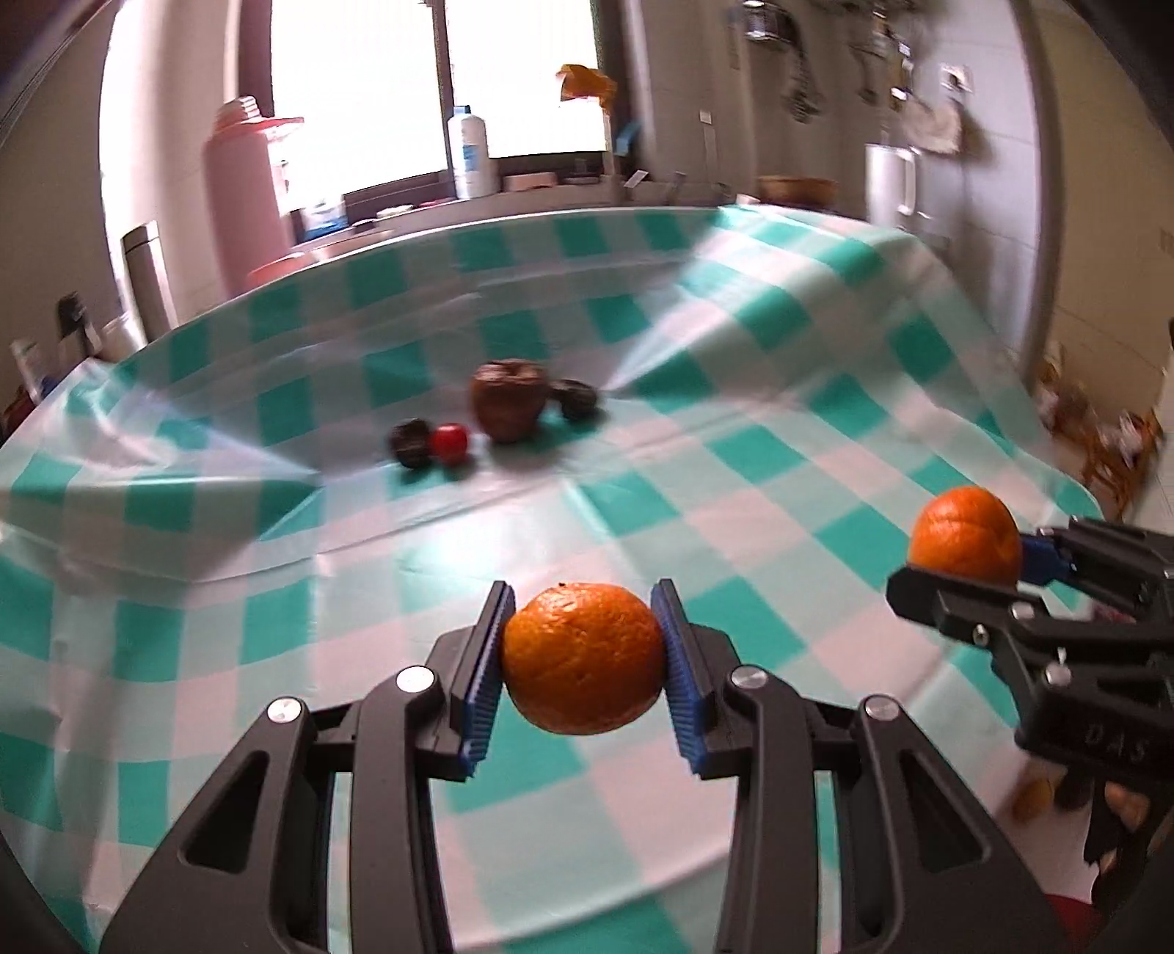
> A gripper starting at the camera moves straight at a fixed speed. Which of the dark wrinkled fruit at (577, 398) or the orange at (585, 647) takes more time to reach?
the dark wrinkled fruit
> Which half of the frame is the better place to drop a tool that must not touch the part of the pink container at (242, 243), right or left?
right
